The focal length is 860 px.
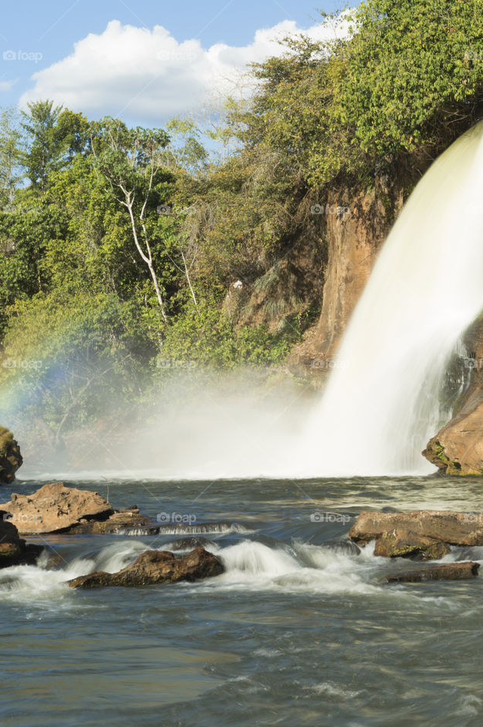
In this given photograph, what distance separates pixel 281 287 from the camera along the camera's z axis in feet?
119

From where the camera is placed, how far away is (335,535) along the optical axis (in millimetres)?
13124

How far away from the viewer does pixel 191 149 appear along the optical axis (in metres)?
42.3

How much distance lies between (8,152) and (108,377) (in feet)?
84.2

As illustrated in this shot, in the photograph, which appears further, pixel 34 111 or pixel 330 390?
pixel 34 111

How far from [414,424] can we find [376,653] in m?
13.8

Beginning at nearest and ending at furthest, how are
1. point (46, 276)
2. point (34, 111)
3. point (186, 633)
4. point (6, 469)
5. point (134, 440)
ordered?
point (186, 633) < point (6, 469) < point (134, 440) < point (46, 276) < point (34, 111)

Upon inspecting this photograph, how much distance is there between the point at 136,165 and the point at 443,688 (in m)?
37.2

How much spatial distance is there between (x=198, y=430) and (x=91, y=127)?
29432 mm

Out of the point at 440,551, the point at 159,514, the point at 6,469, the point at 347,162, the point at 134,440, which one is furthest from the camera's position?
the point at 134,440

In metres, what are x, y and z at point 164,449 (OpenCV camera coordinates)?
(-3.07, 3.44, 34.93)

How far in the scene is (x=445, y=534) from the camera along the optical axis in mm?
12159

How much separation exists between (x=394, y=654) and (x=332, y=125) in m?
25.8

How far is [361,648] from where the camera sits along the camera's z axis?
8.18 metres

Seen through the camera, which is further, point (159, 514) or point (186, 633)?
point (159, 514)

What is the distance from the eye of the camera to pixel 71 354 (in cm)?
3686

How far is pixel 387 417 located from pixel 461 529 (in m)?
10.2

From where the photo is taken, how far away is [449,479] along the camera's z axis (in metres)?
18.7

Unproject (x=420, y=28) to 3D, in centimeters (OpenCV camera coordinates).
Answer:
(561, -1049, 2628)

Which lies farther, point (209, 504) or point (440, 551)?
point (209, 504)

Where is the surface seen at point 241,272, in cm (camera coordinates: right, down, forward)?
(2, -403, 3777)

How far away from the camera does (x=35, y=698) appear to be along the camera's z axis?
7187 millimetres

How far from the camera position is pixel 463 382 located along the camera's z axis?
796 inches
